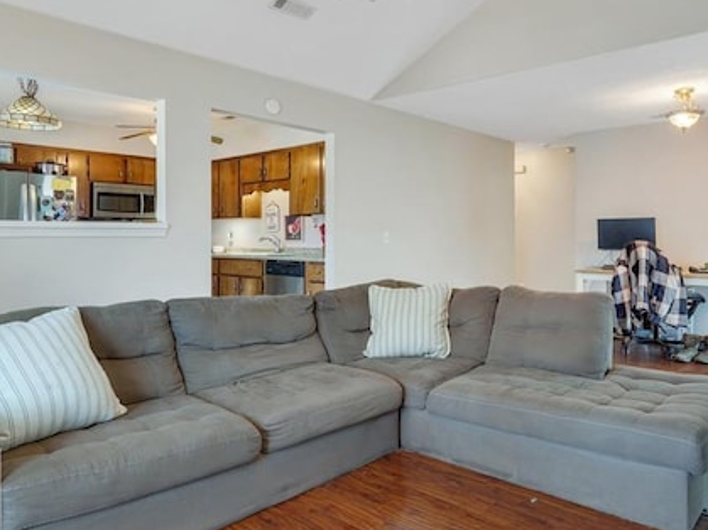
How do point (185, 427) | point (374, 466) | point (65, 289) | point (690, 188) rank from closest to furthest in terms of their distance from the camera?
point (185, 427) → point (374, 466) → point (65, 289) → point (690, 188)

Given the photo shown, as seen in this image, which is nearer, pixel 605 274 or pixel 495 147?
pixel 605 274

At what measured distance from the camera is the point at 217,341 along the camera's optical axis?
2880 mm

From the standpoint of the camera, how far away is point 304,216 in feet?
21.4

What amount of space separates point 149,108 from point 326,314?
3.73 m

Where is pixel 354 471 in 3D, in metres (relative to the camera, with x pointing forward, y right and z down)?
(2.78, 0.01, 1.01)

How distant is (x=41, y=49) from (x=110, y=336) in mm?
1954

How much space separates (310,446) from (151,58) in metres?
2.83

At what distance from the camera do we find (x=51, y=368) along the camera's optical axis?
7.07ft

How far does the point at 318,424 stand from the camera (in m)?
2.50

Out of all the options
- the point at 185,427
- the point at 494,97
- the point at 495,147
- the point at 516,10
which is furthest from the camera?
the point at 495,147

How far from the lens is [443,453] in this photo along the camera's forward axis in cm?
285

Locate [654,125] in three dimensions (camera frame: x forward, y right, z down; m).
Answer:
(6.10, 3.45, -1.60)

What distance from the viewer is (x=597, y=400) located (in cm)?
248

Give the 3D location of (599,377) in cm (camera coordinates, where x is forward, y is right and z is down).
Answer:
(287, 129, 59)

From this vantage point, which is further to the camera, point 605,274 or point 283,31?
point 605,274

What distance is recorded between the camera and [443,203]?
6.22 meters

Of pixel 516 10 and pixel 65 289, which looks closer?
pixel 65 289

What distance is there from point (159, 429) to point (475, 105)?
4319 millimetres

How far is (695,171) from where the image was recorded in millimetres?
5868

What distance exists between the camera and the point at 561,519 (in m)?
2.28

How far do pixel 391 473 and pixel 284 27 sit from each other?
3.11 meters

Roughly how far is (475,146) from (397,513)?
16.9 feet
